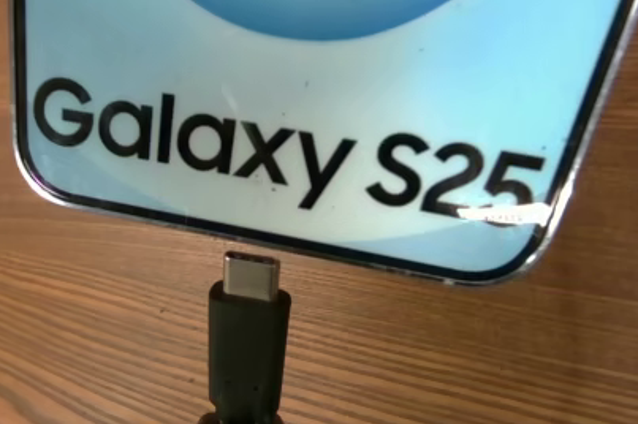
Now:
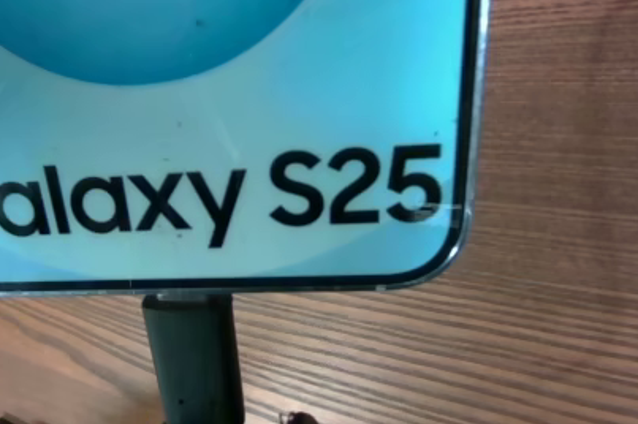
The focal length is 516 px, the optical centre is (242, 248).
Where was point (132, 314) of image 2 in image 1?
[96, 362]
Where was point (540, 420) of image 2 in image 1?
out of view
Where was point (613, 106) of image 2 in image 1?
[585, 200]
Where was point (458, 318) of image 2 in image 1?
[439, 385]
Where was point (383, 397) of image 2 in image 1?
out of view
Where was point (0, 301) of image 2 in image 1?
out of view
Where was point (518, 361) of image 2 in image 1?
out of view
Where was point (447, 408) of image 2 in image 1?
out of view
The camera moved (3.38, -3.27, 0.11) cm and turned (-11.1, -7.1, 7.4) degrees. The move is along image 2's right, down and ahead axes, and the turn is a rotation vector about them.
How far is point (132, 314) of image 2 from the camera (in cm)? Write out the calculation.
In image 1: (96, 362)
Lens distortion: small
With the camera's turn undone = (96, 362) rotated by (11.1, 7.1, -7.4) degrees = (175, 272)
Parallax in x = 175 − 132 = 43 px
Pixels from centre = 175 − 242 = -67 px
Depth = (focal length × move right − pixels from centre × move ahead) / parallax = (516 × 3.38 − (-67) × 0.11) / 43 = (1744.08 − (-7.37)) / 43 = 1751.45 / 43 = 40.7 cm
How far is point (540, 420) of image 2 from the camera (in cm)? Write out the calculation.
In image 1: out of view, so can't triangulate
Depth by eye ≈ 25.9 cm
